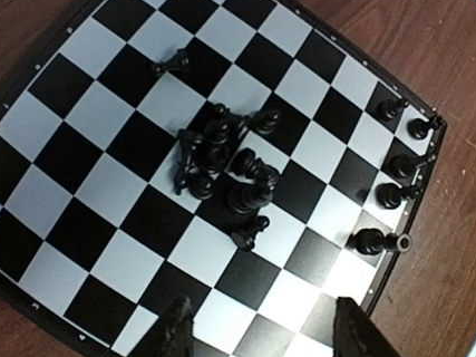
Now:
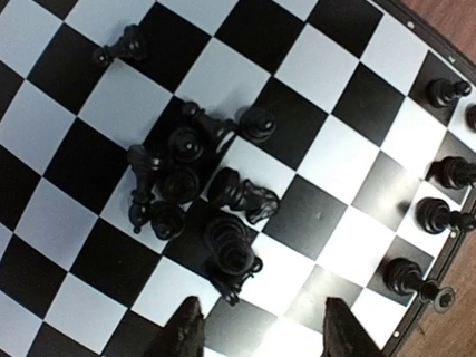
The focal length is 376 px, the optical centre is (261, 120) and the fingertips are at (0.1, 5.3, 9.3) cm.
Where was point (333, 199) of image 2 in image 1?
[316, 178]
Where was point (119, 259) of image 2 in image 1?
[161, 217]
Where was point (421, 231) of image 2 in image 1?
[382, 207]
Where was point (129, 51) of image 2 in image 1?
[181, 66]
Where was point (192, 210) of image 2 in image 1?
[218, 180]
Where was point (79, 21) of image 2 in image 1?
[139, 44]
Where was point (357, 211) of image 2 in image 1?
[333, 188]
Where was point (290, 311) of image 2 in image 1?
[288, 264]
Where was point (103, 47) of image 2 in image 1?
[158, 62]
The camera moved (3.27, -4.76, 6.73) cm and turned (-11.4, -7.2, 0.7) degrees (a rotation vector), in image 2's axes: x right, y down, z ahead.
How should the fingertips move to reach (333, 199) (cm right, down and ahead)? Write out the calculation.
In image 1: (316, 178)
Lens distortion: small
Corrected for the turn = (316, 178) rotated by (11.4, 7.2, -0.7) degrees = (365, 102)
Parallax in y = 102 - 199 = -97 px
Pixels from centre = 102 - 120 = -18 px
Depth = (focal length * move down - pixels from centre * move ahead) / parallax = (376 * (-4.76) - (-18) * 6.73) / (-97) = (-1789.76 - (-121.14)) / (-97) = -1668.62 / (-97) = 17.2 cm
Right of the camera = (x - centre x) * depth / focal length = (333 - 261) * 17.2 / 376 = 3.3 cm
Down from the camera = (y - centre y) * depth / focal length = (199 - 120) * 17.2 / 376 = 3.6 cm
From the fingertips = (right, down, depth) - fingertips = (3.3, 3.6, 17.2) - (0.1, 5.3, 9.3) = (3.2, -1.7, 7.9) cm
Is that point where the fingertips would close? no
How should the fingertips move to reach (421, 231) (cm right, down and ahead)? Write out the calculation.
In image 1: (382, 207)
Lens distortion: significant, but it mostly cancels in the depth
Corrected for the turn = (382, 207) rotated by (11.4, 7.2, -0.7) degrees = (433, 131)
Parallax in y = 131 - 231 = -100 px
Pixels from centre = 131 - 120 = 11 px
Depth = (focal length * move down - pixels from centre * move ahead) / parallax = (376 * (-4.76) - 11 * 6.73) / (-100) = (-1789.76 - 74.03) / (-100) = -1863.79 / (-100) = 18.6 cm
Right of the camera ≈ 8.7 cm
Down from the camera ≈ 6.0 cm
From the fingertips = (right, down, depth) - fingertips = (8.7, 6.0, 18.6) - (0.1, 5.3, 9.3) = (8.6, 0.7, 9.3) cm
Is that point where the fingertips would close? no
